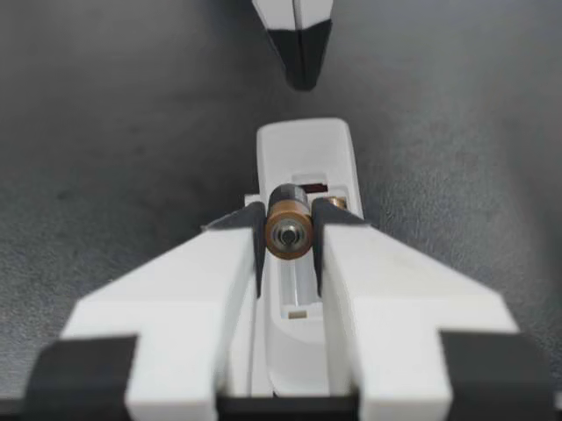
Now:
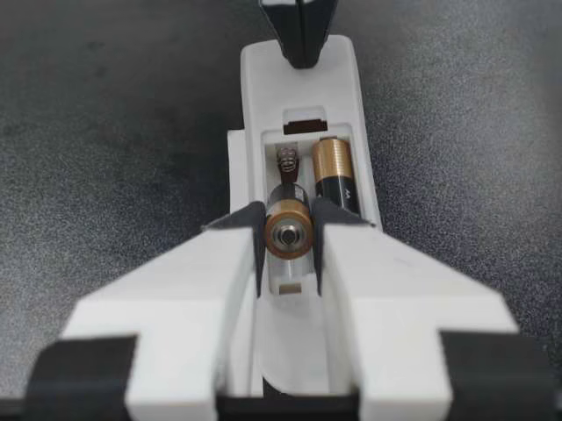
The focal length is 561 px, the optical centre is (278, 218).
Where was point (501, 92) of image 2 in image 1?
[472, 165]
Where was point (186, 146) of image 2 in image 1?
[210, 208]
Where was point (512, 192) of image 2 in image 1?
[483, 244]
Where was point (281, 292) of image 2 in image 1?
[289, 317]
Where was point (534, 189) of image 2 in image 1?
[501, 241]
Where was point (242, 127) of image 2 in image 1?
[257, 191]
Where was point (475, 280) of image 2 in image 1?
hidden
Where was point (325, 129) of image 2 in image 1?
[325, 191]
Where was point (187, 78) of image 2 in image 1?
[211, 155]
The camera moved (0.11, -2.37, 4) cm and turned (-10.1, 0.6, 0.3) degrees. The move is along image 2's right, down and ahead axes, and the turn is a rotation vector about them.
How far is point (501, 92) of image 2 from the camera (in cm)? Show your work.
Same point in image 1: (472, 165)
Lens distortion: small
Without the rotation = (472, 165) rotated by (10.1, -0.6, -0.3) degrees = (471, 62)
Parallax in x = 471 - 501 = -30 px
Pixels from centre = 471 - 278 = 193 px
Depth = (focal length × move right - pixels from centre × move ahead) / parallax = (561 × 0.11 - 193 × 4) / (-30) = (61.71 - 772) / (-30) = -710.29 / (-30) = 23.7 cm
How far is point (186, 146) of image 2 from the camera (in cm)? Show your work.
Same point in image 1: (210, 208)
Lens distortion: small
Without the rotation = (210, 208) rotated by (10.1, -0.6, -0.3) degrees = (202, 108)
Parallax in y = 108 - 146 = -38 px
Pixels from centre = 108 - 218 = -110 px
Depth = (focal length × move down - pixels from centre × move ahead) / parallax = (561 × (-2.37) - (-110) × 4) / (-38) = (-1329.57 - (-440)) / (-38) = -889.57 / (-38) = 23.4 cm
